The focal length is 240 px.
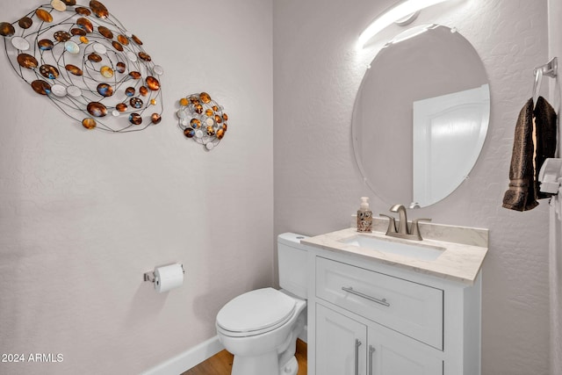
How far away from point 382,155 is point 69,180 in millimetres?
1582

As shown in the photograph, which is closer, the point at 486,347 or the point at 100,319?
the point at 486,347

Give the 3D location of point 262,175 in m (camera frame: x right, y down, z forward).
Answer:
(-0.15, -0.10, 1.94)

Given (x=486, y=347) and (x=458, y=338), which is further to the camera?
(x=486, y=347)

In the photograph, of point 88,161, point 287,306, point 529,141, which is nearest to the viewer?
point 529,141

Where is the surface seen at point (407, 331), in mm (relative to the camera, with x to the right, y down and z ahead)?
(431, 492, 834)

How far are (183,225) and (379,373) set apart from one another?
1.24 meters

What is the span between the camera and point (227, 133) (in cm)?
172

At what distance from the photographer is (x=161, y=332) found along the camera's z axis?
1440mm

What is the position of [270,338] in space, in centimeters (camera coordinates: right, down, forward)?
(-6, 77, 124)

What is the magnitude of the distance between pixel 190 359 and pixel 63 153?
1.38 meters

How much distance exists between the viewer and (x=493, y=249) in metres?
1.03

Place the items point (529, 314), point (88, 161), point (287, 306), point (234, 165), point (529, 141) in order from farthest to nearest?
point (234, 165) > point (287, 306) > point (88, 161) > point (529, 314) > point (529, 141)

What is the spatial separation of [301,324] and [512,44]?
179 cm

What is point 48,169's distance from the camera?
1099 mm

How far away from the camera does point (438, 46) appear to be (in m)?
1.16

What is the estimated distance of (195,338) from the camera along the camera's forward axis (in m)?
1.58

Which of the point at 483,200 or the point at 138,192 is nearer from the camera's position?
the point at 483,200

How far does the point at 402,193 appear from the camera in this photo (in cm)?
129

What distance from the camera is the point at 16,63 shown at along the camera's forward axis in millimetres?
1021

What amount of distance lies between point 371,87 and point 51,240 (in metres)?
1.79

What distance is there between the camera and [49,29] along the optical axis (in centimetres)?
108

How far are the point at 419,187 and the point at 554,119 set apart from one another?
60 cm
